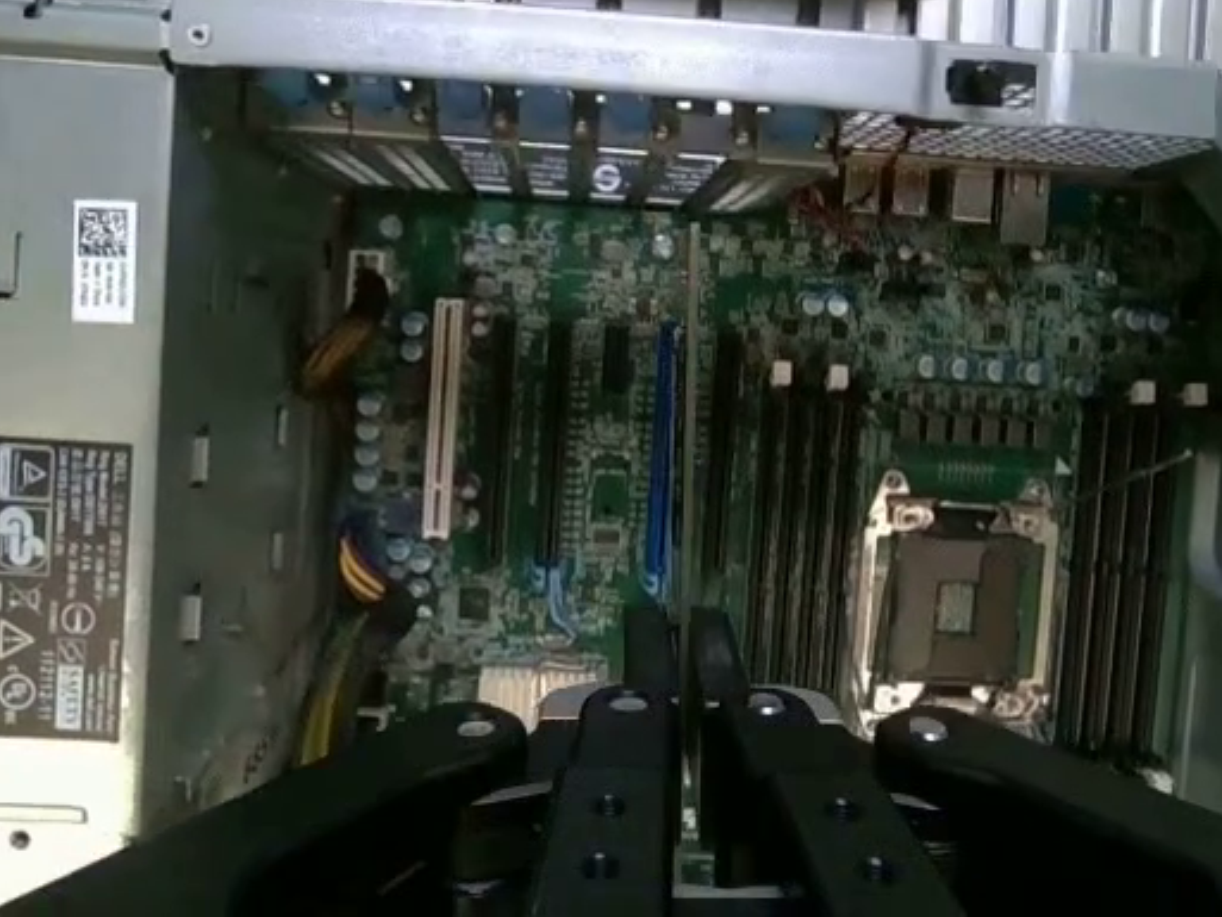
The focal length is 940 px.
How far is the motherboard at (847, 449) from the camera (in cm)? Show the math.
Physical size ≈ 30.4 cm
Edge pixels: (351, 431), (1158, 461)
Apparent size = √((1158 − 351)² + (461 − 431)²) = 808 px
Depth = focal length × physical size / apparent size = 940 × 30.4 / 808 = 35.4 cm
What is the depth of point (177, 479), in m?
0.211
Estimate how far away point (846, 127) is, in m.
0.228
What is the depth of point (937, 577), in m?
0.355
